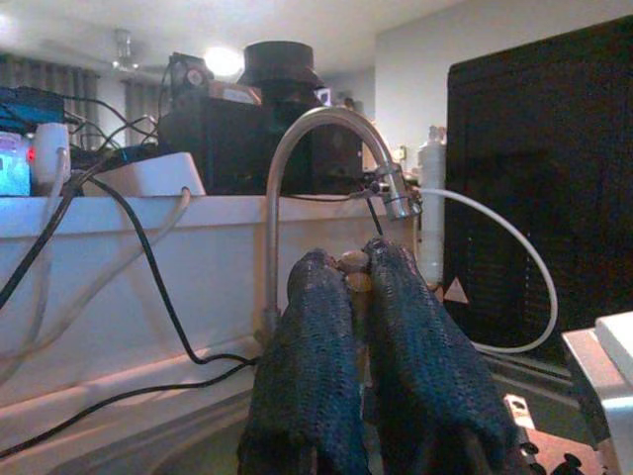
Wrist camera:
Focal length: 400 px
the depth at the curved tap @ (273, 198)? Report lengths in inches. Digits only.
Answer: 19.8
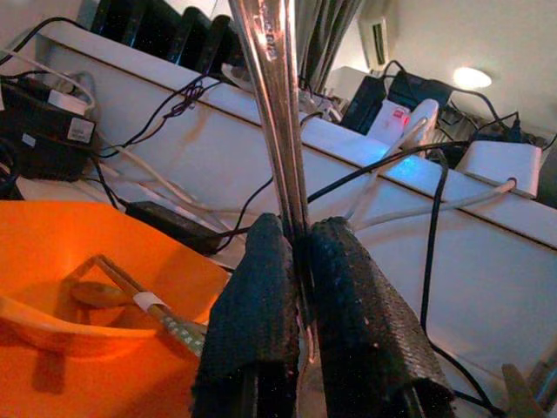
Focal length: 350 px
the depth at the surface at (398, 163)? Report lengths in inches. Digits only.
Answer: 16.5
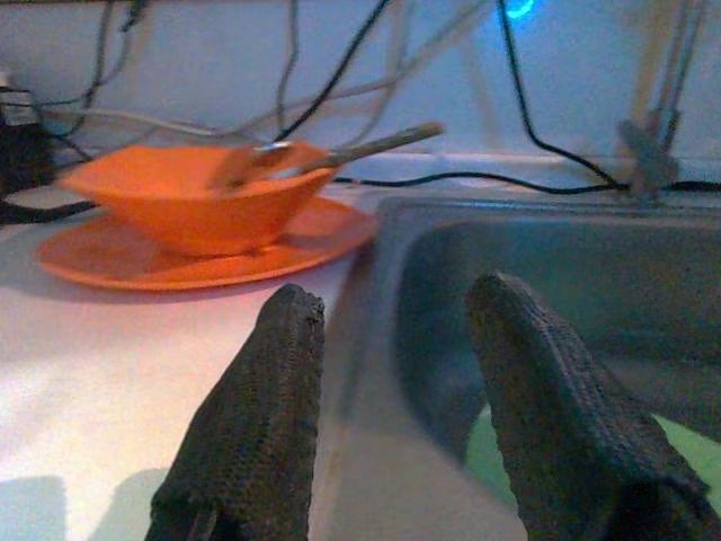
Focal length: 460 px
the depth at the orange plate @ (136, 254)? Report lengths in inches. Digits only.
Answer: 13.0
